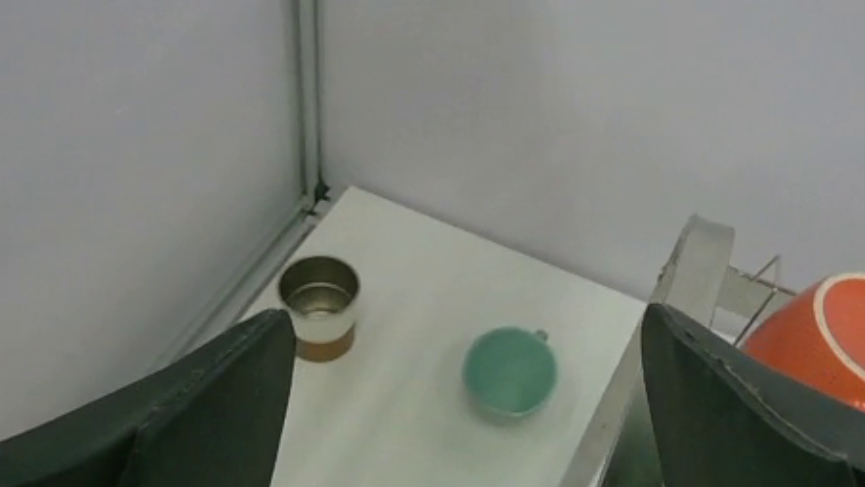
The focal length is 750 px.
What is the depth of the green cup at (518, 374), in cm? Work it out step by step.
Actual span ≈ 8.8 cm
Edges: (463, 374), (556, 374)
Span in the image = 556 - 463 = 93 px
Distance = focal length × actual span / span in the image = 750 × 8.8 / 93 = 71.0 cm
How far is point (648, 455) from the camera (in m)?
0.244
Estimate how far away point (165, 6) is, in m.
0.580
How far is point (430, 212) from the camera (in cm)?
89.4
